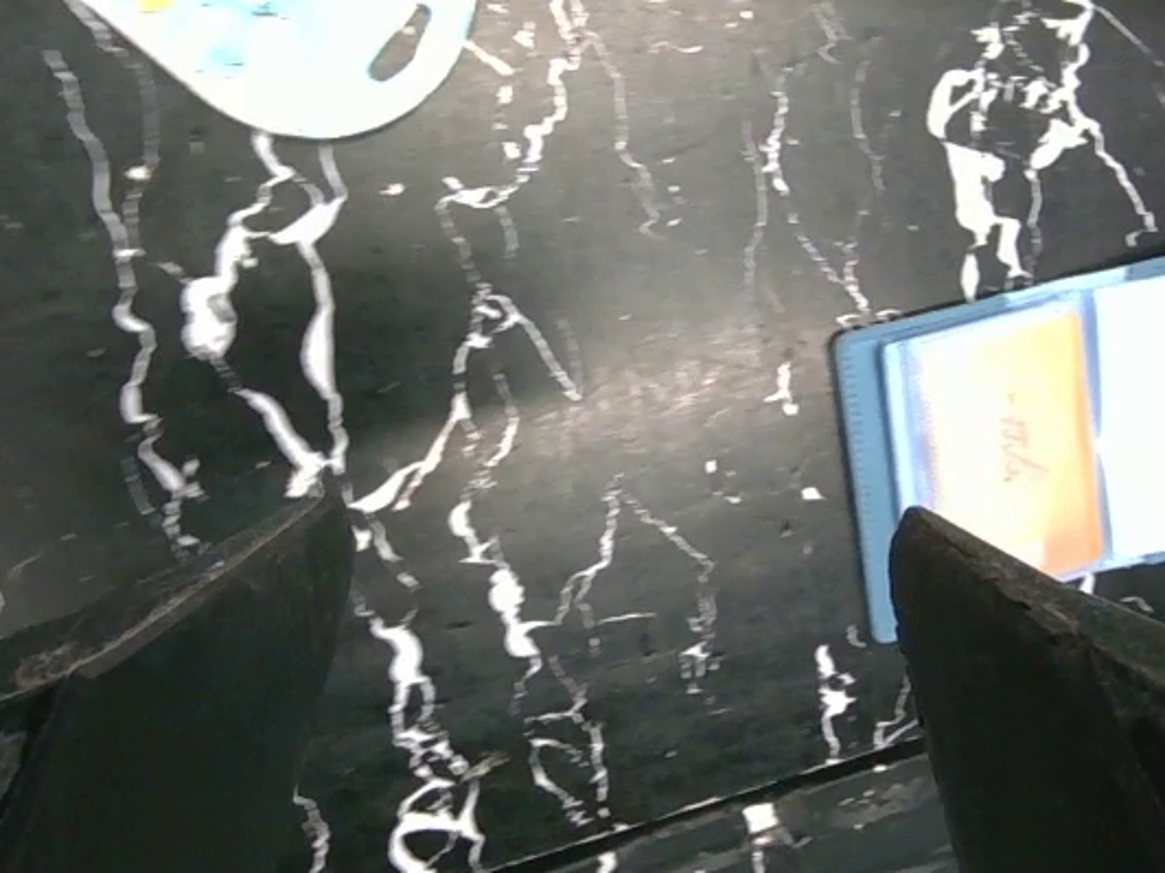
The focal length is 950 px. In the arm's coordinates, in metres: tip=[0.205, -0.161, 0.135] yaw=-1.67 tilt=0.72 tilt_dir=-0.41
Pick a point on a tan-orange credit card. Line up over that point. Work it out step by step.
Tan-orange credit card: pixel (997, 373)
Spot straight below the gripper: (508, 382)
Error right in the picture ≈ 0.148 m
Error up in the picture ≈ -0.001 m
Picture right, in the arm's axes = (cos(yaw), sin(yaw)) = (cos(-1.67), sin(-1.67)) = (-0.099, -0.995)
Picture up, in the arm's axes = (-sin(yaw), cos(yaw)) = (0.995, -0.099)
Move = error right · picture right + error up · picture up = 0.148 · (-0.099, -0.995) + (-0.001) · (0.995, -0.099) = (-0.016, -0.147) m
New position = tip + move = (0.205, -0.161) + (-0.016, -0.147) = (0.189, -0.308) m
Length of the move = √((-0.016)² + (-0.147)²) = 0.148 m
Lined up before the move (within 0.02 m)? 0.148 ≥ 0.02, so no
